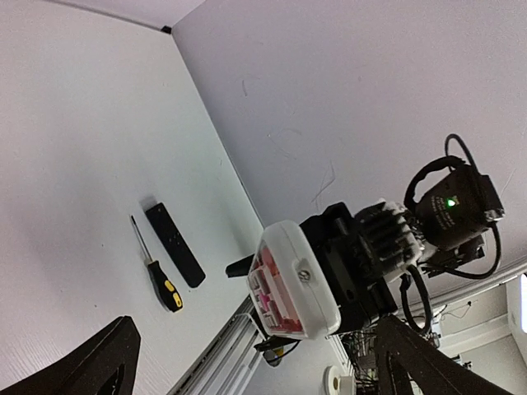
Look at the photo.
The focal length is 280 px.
**From the viewpoint of someone looking back toward the camera, is the slim black remote on their right or left? Format: JSON**
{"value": "right"}

**To slide the slim black remote to the horizontal centre of the photo, which way should it move, right or left? Format: JSON**
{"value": "right"}

